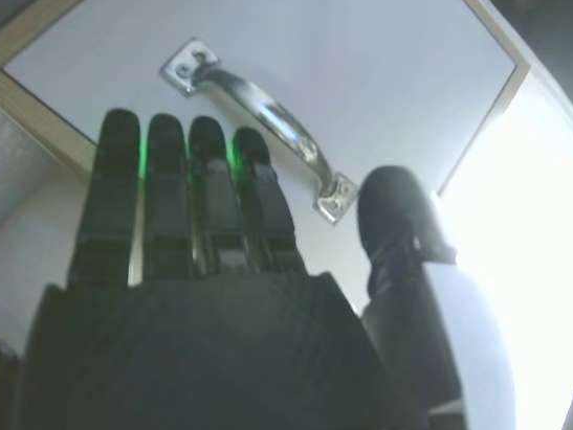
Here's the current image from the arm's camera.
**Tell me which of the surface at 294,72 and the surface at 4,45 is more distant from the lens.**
surface at 294,72

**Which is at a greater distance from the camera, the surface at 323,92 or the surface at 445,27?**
surface at 445,27

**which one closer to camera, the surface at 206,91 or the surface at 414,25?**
surface at 206,91

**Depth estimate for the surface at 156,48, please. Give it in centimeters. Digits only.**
19.0

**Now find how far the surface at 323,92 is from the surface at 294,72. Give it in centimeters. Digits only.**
2.2

